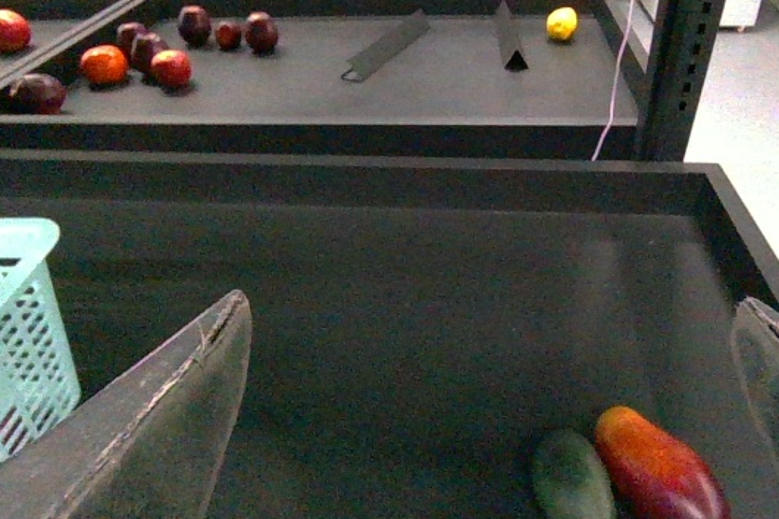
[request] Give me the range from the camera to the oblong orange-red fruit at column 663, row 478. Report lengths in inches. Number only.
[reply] 17.6
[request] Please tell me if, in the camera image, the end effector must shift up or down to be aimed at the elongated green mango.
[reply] down
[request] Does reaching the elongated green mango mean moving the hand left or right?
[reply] right
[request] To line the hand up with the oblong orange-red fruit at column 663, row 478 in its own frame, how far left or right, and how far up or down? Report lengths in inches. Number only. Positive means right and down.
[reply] [6.4, 13.8]
